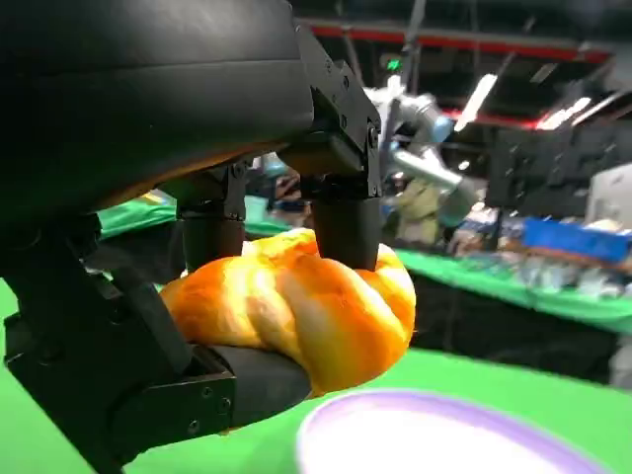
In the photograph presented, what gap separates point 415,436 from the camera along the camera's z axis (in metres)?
0.276

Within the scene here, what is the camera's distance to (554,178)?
2338 mm

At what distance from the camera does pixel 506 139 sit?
8.213 feet

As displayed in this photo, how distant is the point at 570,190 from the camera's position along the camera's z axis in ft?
7.523

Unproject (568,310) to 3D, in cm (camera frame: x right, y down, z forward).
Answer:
(58.5, 17.1, 91.2)

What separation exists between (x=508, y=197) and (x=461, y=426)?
250.8 cm

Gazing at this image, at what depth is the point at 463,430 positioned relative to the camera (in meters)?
0.293

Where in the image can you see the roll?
(306,311)

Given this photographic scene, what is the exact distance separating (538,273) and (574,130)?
1.784 meters

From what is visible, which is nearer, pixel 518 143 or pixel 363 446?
pixel 363 446

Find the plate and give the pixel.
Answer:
[444, 439]

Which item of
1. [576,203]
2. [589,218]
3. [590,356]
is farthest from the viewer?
[576,203]

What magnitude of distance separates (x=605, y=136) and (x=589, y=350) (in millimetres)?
1816

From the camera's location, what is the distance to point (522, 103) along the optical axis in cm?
539.9

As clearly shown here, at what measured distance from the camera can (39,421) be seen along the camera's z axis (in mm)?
231

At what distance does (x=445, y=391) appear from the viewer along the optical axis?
40.4 centimetres

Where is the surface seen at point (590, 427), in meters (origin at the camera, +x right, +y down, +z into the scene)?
(0.262, 0.185, 0.375)

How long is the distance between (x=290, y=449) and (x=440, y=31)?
4749 millimetres

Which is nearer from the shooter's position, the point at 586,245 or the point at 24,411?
the point at 24,411
